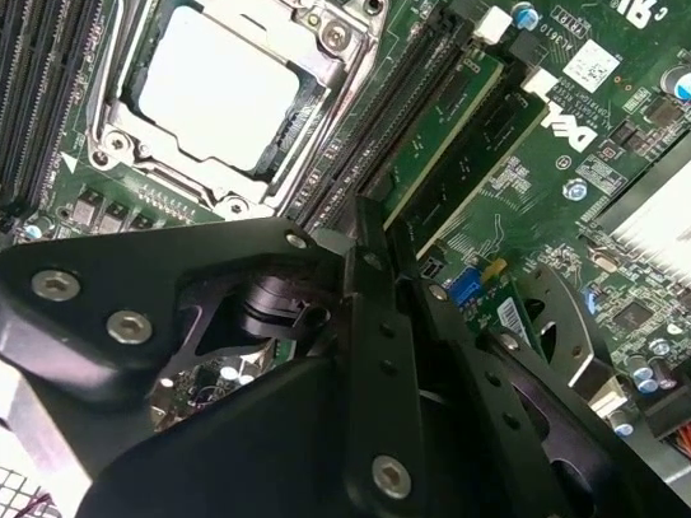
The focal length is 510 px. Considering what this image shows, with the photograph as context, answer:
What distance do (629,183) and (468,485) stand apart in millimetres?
142

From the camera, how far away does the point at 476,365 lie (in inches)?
3.77

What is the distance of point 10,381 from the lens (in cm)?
6.7

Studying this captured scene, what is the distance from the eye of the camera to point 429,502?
0.069 metres

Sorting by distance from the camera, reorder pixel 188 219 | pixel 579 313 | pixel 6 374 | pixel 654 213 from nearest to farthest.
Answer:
pixel 6 374 → pixel 579 313 → pixel 654 213 → pixel 188 219

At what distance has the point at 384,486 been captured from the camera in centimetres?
6.2

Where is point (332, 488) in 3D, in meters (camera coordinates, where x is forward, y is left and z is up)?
(0.062, 0.002, -0.028)

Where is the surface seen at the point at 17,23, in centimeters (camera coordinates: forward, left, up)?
(15.3, 10.3, 7.4)

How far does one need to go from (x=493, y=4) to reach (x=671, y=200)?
0.284 feet

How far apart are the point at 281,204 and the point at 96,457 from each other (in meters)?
0.131

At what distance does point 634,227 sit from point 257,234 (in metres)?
0.131

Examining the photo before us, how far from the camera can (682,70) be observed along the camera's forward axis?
153 millimetres

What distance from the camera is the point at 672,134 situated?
0.165 m

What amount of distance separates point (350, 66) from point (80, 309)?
116 millimetres

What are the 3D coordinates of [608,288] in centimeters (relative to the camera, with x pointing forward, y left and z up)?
(20.0, -10.4, -1.2)

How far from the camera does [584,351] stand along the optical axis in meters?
0.135

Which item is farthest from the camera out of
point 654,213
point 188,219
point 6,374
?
point 188,219

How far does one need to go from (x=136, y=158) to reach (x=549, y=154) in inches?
5.62

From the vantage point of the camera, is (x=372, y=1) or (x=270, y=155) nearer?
(x=372, y=1)

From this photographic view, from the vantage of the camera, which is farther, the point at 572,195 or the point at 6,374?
the point at 572,195

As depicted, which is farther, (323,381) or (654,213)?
(654,213)

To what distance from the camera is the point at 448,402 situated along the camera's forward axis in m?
0.093

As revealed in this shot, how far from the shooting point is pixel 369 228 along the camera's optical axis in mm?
142
